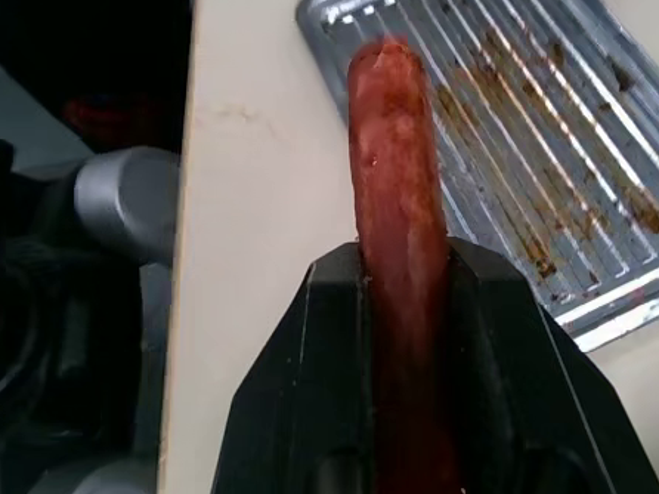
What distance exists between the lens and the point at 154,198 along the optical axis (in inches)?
17.78

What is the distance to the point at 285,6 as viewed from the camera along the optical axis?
0.331 m

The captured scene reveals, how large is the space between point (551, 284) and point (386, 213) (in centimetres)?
17.8

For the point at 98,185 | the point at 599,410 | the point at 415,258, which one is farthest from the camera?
the point at 98,185

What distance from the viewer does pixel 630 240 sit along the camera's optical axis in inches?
9.24

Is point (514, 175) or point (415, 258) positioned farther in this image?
point (514, 175)

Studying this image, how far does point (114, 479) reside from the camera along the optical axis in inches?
15.18

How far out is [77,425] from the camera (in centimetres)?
38.1

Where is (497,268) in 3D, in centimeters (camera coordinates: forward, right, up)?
(7.8, 2.3, -0.3)

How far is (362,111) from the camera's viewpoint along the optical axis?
0.305 ft

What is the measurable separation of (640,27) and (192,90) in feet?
0.769

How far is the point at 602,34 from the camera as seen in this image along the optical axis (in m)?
0.264

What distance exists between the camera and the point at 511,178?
257 mm

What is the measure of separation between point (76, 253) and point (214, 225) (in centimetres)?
17.0

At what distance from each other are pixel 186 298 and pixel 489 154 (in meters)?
0.157

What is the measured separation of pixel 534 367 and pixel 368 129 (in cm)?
4.5

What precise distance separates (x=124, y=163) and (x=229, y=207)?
0.595 ft

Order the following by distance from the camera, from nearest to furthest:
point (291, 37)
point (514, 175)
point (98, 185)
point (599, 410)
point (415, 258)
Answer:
point (599, 410) → point (415, 258) → point (514, 175) → point (291, 37) → point (98, 185)

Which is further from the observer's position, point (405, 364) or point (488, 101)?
point (488, 101)

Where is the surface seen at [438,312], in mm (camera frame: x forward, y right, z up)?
(79, 15, -9)

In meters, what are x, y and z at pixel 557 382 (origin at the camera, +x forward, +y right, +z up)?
(0.061, 0.024, -0.014)

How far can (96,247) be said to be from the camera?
43.9 cm

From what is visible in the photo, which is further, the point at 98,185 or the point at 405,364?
the point at 98,185
